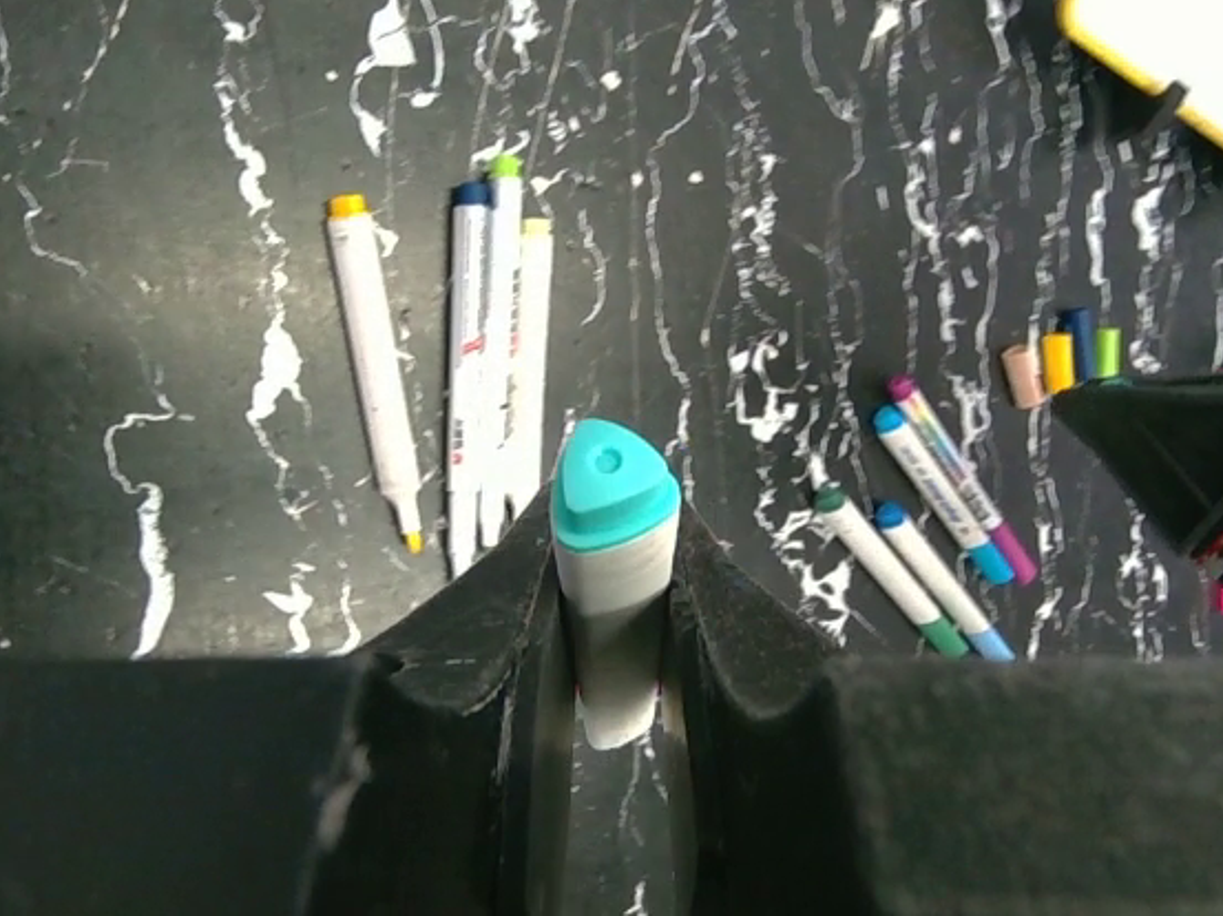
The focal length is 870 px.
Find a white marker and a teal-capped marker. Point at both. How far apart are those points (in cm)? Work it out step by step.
White marker: pixel (348, 217), depth ≈ 25.6 cm
Teal-capped marker: pixel (609, 585), depth ≈ 10.3 cm
Gap in the image plane ≈ 11.0 cm
Depth gap = 25.6 - 10.3 = 15.3 cm
Distance = √(gap in the image plane² + depth gap²) = √(11.0² + 15.3²) = 18.8 cm
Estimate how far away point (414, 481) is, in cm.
27.1
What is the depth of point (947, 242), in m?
0.410
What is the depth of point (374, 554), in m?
0.275
